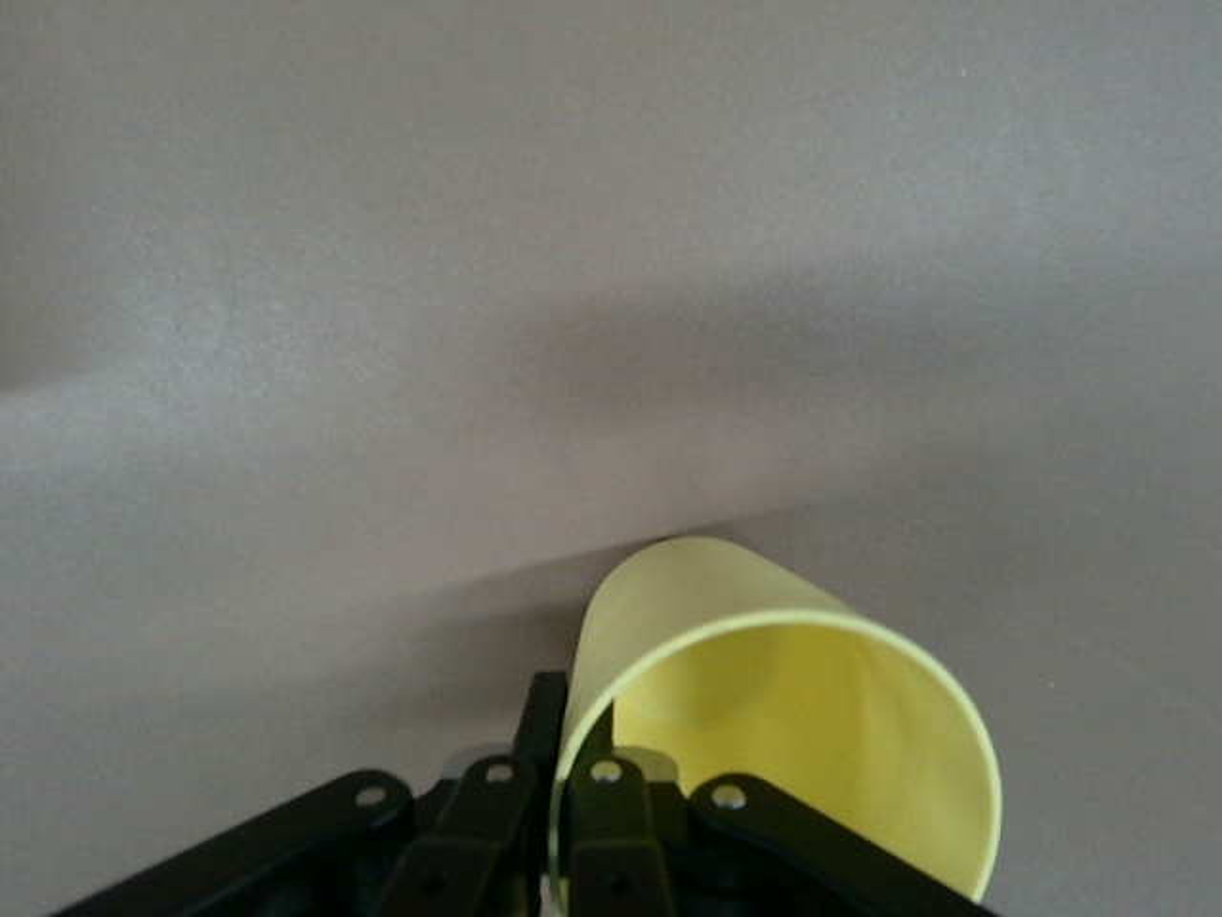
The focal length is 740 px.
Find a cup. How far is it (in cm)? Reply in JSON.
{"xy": [764, 707], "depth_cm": 19.6}
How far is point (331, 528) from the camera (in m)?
0.186
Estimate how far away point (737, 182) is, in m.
0.183
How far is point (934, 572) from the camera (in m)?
0.205
